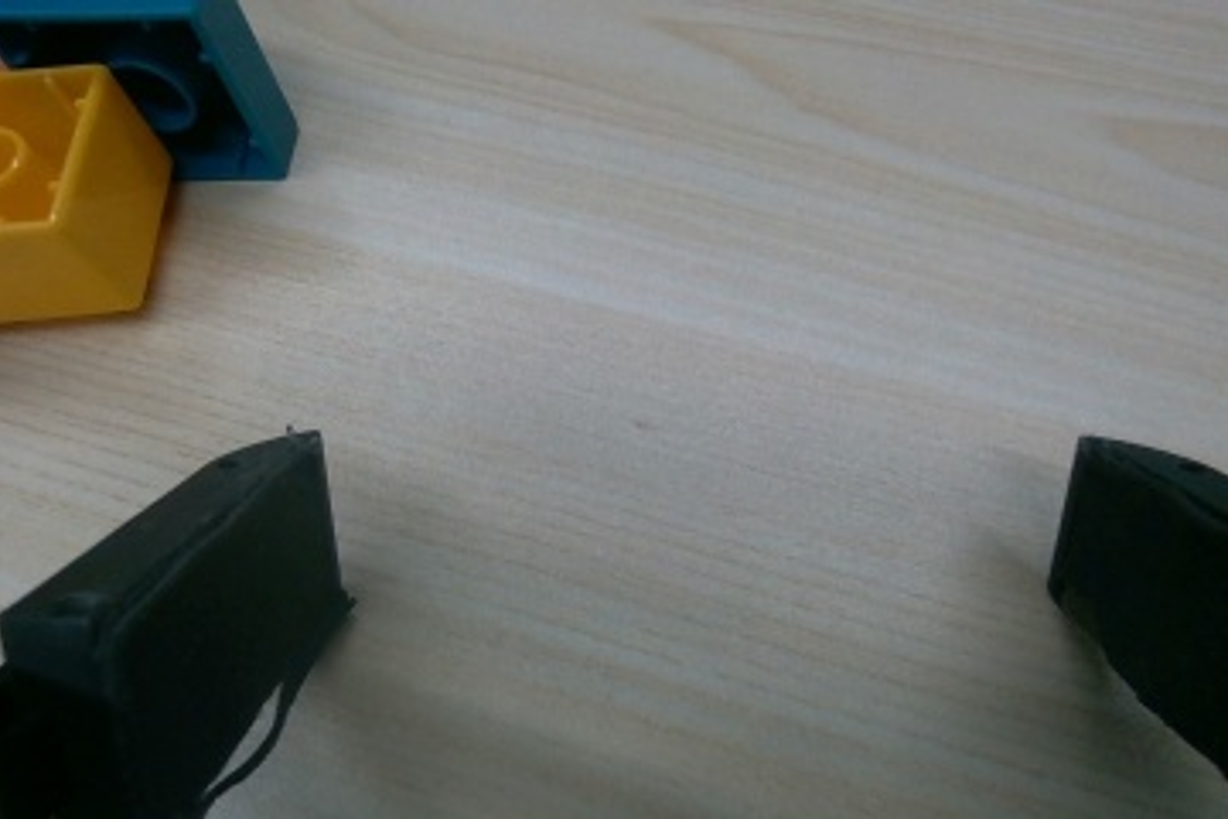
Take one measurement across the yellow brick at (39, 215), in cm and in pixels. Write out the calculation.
Actual size ≈ 3.6 cm
Endpoints: (39, 69), (39, 319)
Size in pixels = 319 − 69 = 250 px
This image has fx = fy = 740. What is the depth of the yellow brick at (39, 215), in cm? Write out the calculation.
Depth = focal length × actual size / size in pixels = 740 × 3.6 / 250 = 10.7 cm
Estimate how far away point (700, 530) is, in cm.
10.0
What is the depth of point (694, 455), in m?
0.105
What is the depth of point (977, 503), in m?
0.101
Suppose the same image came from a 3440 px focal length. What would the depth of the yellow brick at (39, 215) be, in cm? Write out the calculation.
Depth = focal length × actual size / size in pixels = 3440 × 3.6 / 250 = 49.5 cm
